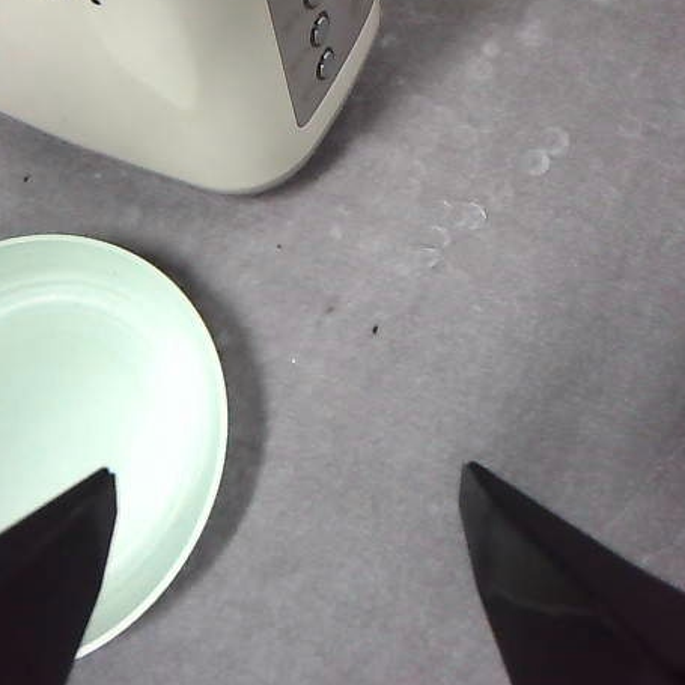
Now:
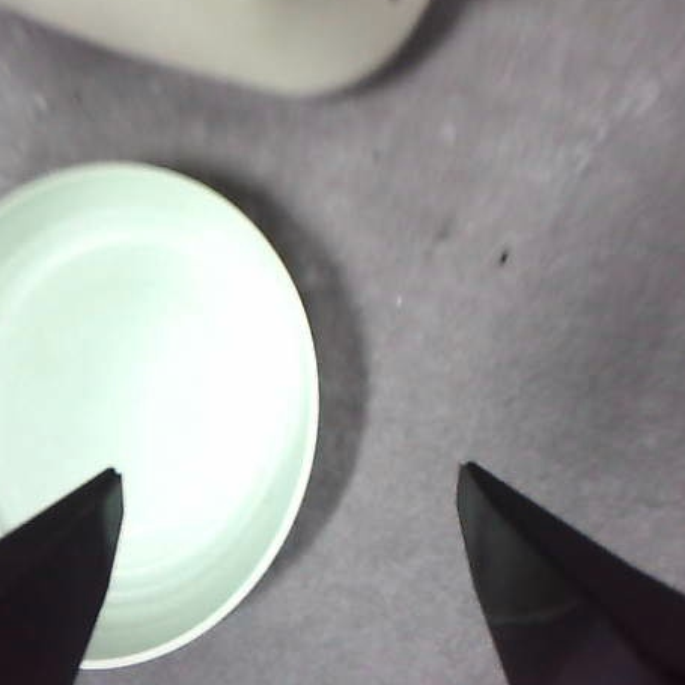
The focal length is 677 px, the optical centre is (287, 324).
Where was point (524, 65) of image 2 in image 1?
[392, 188]
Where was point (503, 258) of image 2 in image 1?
[374, 329]
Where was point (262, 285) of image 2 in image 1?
[181, 341]
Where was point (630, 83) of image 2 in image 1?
[466, 207]
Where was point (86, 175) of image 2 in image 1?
[33, 242]
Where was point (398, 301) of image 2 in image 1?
[293, 360]
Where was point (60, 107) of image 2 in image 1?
[8, 186]
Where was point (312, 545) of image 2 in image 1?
[211, 566]
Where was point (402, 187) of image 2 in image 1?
[299, 271]
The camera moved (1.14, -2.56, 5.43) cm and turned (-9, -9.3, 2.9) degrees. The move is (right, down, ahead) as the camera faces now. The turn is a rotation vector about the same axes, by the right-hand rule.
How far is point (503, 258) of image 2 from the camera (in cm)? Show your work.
In image 1: (374, 329)
Lens distortion: small
With the camera's turn undone = (374, 329) rotated by (9, 9.3, -2.9) degrees = (488, 212)
Parallax in y = 212 - 258 = -46 px
Pixels from centre = 212 - 324 = -112 px
Depth = (focal length * move down - pixels from centre * move ahead) / parallax = (677 * (-2.56) - (-112) * 5.43) / (-46) = (-1733.12 - (-608.16)) / (-46) = -1124.96 / (-46) = 24.5 cm
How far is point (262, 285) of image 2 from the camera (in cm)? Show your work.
In image 1: (181, 341)
Lens distortion: small
With the camera's turn undone = (181, 341) rotated by (9, 9.3, -2.9) degrees = (290, 237)
Parallax in y = 237 - 285 = -48 px
Pixels from centre = 237 - 324 = -87 px
Depth = (focal length * move down - pixels from centre * move ahead) / parallax = (677 * (-2.56) - (-87) * 5.43) / (-48) = (-1733.12 - (-472.41)) / (-48) = -1260.71 / (-48) = 26.3 cm
